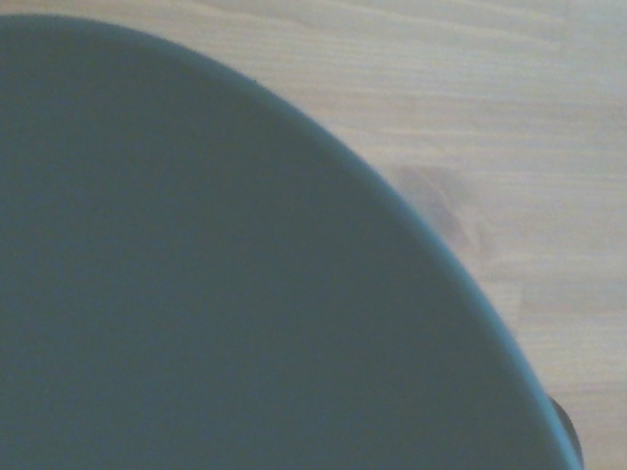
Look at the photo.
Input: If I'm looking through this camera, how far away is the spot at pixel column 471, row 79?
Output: 402 millimeters
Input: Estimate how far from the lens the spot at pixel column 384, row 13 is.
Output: 382 millimeters
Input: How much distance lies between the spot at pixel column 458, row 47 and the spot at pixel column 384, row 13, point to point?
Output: 35 millimeters
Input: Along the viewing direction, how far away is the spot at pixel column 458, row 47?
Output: 397 millimeters
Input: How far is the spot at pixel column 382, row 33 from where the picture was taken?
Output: 383 millimeters
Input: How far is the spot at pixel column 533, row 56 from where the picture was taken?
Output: 411 millimeters
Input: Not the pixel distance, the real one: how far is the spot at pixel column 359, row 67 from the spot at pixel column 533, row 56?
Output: 76 millimeters
